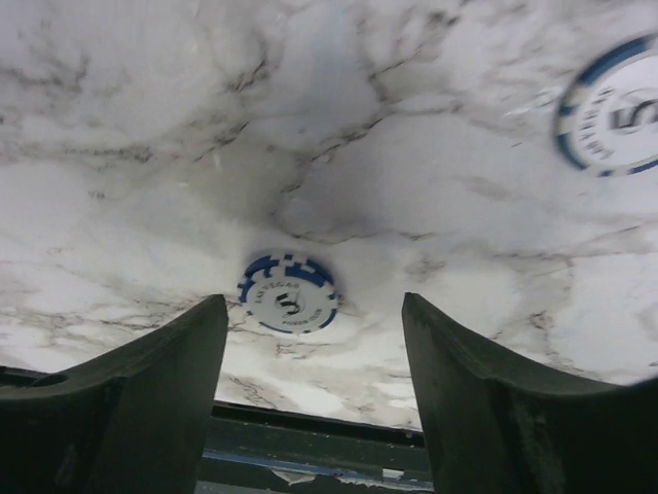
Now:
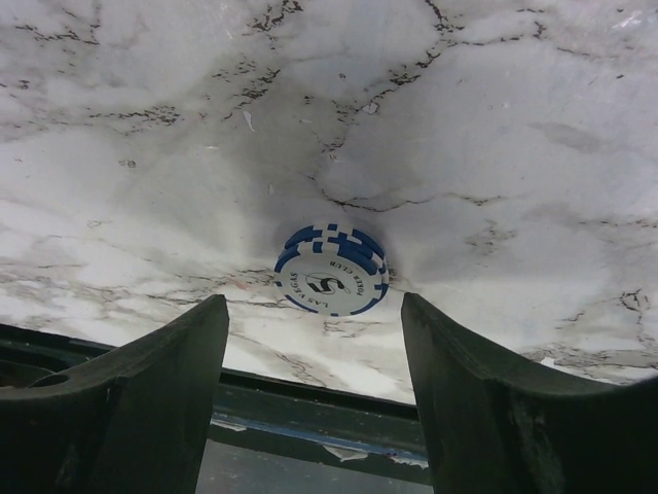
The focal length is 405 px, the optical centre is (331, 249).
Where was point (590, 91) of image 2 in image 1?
[496, 154]
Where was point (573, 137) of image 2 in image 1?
[485, 188]
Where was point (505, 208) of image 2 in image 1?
[435, 243]
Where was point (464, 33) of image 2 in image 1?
[399, 105]
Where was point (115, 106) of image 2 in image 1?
[91, 144]
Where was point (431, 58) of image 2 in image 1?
[374, 122]
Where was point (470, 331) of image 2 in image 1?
on the gripper
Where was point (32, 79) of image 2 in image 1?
[9, 116]
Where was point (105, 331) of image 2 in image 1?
[49, 359]
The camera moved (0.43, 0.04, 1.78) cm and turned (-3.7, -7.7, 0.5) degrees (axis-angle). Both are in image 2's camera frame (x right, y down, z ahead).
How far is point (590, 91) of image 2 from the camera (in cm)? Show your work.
Match in image 1: (496, 154)
Lens distortion: small
Without the rotation = (496, 154) rotated by (3.7, 7.7, -0.5) degrees = (566, 116)
Disparity in y = 116 − 91 = 25 px
Pixels from centre = 116 − 249 = -133 px
Depth = (focal length × move down − pixels from centre × move ahead) / disparity = (405 × 0.04 − (-133) × 1.78) / 25 = (16.2 − (-236.74)) / 25 = 252.94 / 25 = 10.1 cm
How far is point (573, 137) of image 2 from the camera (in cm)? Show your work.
Match in image 1: (485, 188)
Lens distortion: small
Without the rotation = (485, 188) rotated by (3.7, 7.7, -0.5) degrees = (553, 154)
Disparity in x = 553 − 573 = -20 px
Pixels from centre = 553 − 331 = 222 px
Depth = (focal length × move right − pixels from centre × move ahead) / disparity = (405 × 0.43 − 222 × 1.78) / (-20) = (174.15 − 395.16) / (-20) = -221.01 / (-20) = 11.1 cm
